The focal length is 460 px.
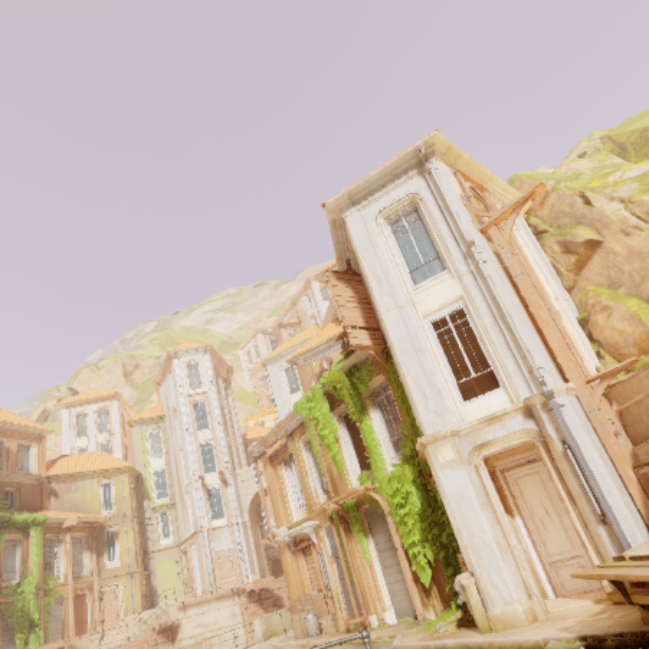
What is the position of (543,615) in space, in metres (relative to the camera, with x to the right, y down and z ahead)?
(4.77, 6.40, 9.79)

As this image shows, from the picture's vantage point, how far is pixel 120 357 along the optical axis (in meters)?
67.5

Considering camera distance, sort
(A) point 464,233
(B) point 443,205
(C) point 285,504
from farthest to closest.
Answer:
(C) point 285,504
(B) point 443,205
(A) point 464,233

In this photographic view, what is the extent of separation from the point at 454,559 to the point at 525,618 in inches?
140

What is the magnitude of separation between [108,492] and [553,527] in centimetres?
3472

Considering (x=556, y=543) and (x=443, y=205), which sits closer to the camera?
(x=556, y=543)

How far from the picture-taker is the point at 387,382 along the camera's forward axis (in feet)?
53.9

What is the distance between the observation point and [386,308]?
13878mm

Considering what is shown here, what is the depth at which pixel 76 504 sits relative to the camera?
112 ft

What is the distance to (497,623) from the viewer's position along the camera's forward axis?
9.70 m

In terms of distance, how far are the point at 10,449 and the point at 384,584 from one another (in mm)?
31099

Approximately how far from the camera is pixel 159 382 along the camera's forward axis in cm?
4485

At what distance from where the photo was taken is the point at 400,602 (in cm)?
1515

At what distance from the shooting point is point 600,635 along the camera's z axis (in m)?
7.42

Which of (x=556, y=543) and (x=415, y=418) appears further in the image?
(x=415, y=418)

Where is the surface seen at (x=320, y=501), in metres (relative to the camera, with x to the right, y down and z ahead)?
(-0.22, 7.84, 19.56)

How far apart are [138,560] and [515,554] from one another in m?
34.9

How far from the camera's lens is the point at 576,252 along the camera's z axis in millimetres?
16542

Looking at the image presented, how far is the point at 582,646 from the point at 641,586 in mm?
1375

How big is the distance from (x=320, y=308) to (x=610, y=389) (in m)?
52.9

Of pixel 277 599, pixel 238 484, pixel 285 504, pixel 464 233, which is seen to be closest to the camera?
pixel 464 233

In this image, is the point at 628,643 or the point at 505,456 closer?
the point at 628,643

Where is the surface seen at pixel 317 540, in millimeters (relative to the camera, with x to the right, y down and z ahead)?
(-336, 9374, 19040)
